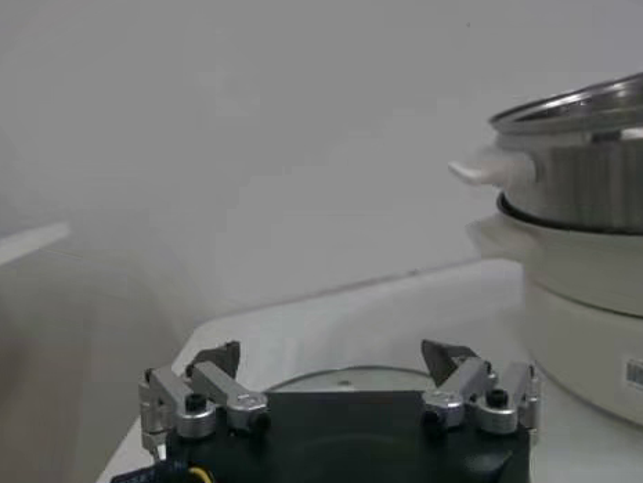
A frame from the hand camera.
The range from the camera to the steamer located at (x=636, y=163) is 25.7 cm.
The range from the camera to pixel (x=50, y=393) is 78.6 cm.
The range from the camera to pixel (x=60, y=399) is 78.9 cm.
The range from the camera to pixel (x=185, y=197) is 67.8 cm.
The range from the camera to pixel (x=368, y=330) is 55.4 cm.
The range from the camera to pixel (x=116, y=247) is 70.5 cm.
